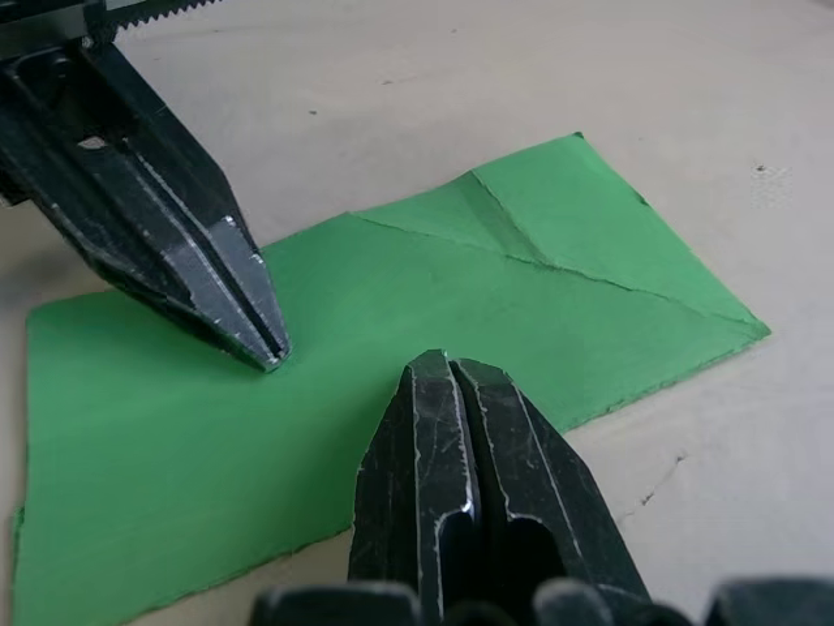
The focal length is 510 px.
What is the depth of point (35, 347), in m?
0.113
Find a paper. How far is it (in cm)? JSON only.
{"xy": [184, 468], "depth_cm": 9.7}
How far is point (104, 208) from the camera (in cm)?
10.0
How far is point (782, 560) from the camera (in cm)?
8.9
